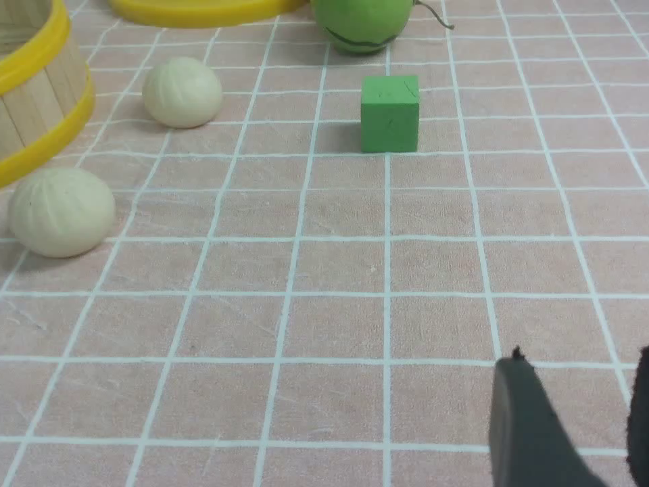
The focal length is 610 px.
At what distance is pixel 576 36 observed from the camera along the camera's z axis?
0.480 m

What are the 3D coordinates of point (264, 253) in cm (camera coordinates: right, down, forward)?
(-3.1, 0.5, 32.1)

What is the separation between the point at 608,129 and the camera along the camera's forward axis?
0.382 m

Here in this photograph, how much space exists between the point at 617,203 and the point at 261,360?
209mm

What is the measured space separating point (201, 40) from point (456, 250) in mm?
317

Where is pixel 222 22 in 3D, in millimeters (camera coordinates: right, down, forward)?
(-86, -188, 529)

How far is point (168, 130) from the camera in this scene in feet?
1.364

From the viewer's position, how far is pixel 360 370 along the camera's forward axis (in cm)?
26.1

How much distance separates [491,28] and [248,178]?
262mm

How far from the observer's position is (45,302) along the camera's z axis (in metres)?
0.307

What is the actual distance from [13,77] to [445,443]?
30.9cm

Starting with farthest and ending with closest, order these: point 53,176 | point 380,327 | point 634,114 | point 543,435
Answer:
point 634,114 → point 53,176 → point 380,327 → point 543,435

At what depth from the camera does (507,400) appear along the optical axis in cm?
9.3

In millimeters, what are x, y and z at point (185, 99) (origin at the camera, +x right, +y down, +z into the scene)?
(-89, -93, 401)

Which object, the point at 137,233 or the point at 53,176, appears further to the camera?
the point at 137,233

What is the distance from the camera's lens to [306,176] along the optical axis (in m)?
0.369

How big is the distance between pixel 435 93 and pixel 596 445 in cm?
27.2

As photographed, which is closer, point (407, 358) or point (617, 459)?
point (617, 459)

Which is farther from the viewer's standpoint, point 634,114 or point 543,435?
point 634,114

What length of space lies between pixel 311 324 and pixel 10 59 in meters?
0.236

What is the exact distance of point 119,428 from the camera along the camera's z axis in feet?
0.822

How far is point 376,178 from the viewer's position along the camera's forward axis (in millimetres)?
362

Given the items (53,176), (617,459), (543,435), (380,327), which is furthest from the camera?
(53,176)
